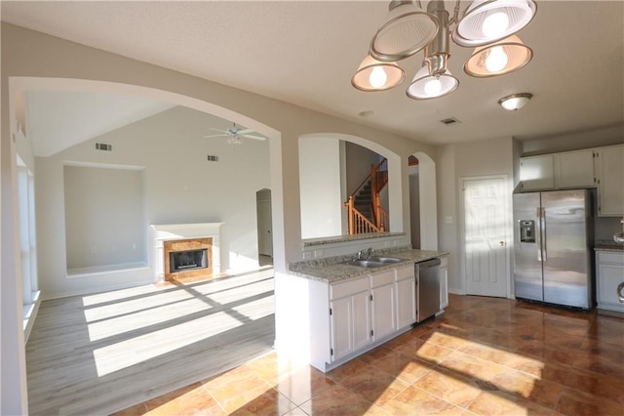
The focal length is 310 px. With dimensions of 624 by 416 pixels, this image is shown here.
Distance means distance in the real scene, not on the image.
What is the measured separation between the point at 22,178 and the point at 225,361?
14.0ft

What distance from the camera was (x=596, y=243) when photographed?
4590 millimetres

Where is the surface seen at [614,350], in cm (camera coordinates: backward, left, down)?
(-312, -309, 145)

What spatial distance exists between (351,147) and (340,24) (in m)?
6.74

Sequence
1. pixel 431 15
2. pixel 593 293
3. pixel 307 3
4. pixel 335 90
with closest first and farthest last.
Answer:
pixel 431 15 < pixel 307 3 < pixel 335 90 < pixel 593 293

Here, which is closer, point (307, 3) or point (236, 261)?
point (307, 3)

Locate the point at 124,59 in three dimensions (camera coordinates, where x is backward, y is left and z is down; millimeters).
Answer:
(-2281, 1399, -1108)

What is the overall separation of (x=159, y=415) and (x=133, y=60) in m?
2.65

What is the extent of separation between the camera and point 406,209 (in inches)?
187

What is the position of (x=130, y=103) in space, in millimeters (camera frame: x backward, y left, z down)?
(-4793, 2848, -1642)

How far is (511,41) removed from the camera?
153 centimetres

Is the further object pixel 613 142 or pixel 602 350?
pixel 613 142

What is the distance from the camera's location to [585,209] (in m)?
4.28

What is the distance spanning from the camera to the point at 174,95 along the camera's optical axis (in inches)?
101

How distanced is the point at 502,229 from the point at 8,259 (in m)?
5.90

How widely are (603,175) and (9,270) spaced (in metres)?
6.58

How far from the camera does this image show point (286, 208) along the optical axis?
3238 mm

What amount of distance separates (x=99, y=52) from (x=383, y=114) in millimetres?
2879

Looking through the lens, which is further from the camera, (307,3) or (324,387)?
(324,387)

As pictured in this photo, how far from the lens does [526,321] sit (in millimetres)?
3977

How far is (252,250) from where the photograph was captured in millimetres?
8617

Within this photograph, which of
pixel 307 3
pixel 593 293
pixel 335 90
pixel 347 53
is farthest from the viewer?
pixel 593 293

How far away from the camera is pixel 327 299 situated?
9.16 ft
